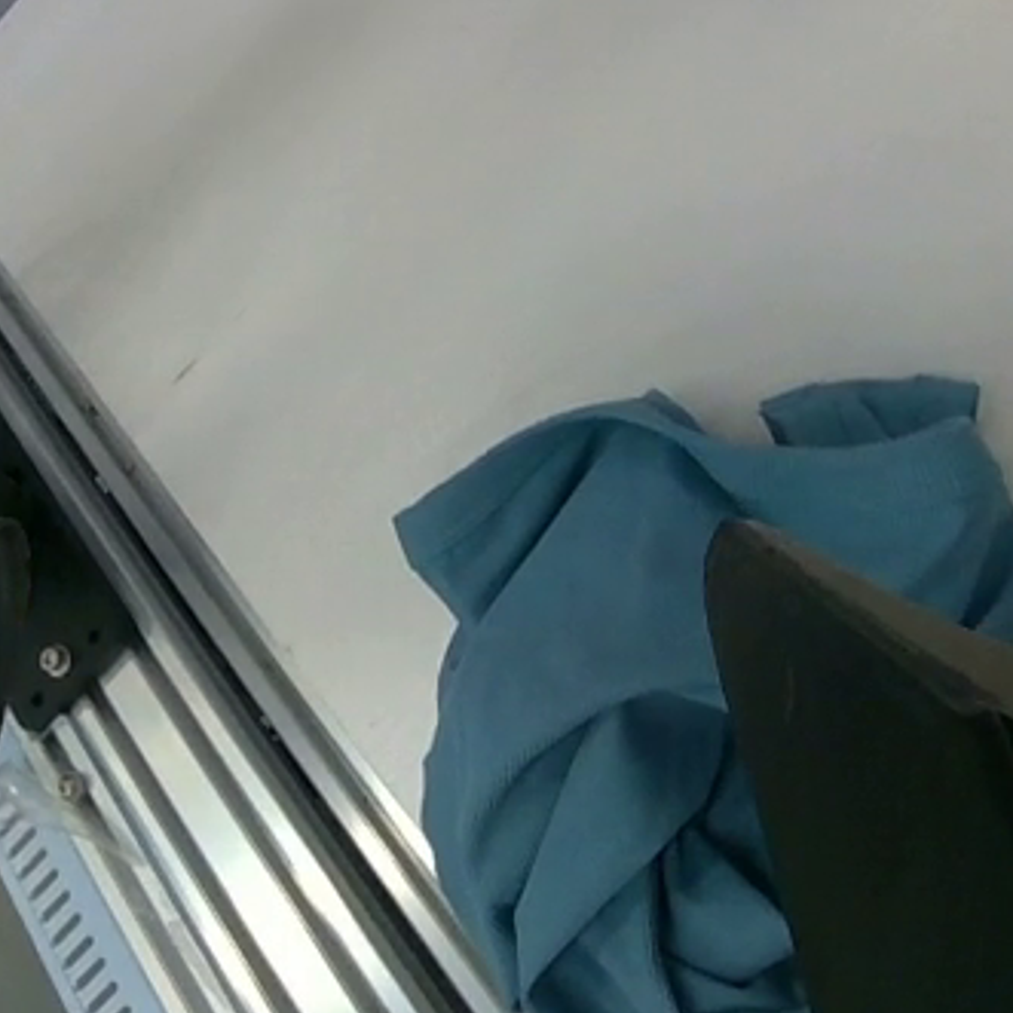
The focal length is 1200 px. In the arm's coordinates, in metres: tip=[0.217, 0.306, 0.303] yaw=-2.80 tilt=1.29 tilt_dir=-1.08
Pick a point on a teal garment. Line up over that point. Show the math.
Teal garment: pixel (592, 824)
Going straight down, the gripper lands at: (797, 746)
Gap right in the image ≈ -0.046 m
Gap up in the image ≈ -0.024 m
Image right, in the arm's axes = (cos(yaw), sin(yaw)) = (cos(-2.80), sin(-2.80)) = (-0.942, -0.335)
Image up, in the arm's axes = (-sin(yaw), cos(yaw)) = (0.335, -0.942)
Move = gap right × image right + gap up × image up = -0.046 × (-0.942, -0.335) + (-0.024) × (0.335, -0.942) = (0.035, 0.038) m
Goal = tip + move = (0.217, 0.306) + (0.035, 0.038) = (0.252, 0.344) m
Length of the move = √(0.035² + 0.038²) = 0.052 m
Lined up before moving (within 0.02 m)? 0.052 ≥ 0.02, so no
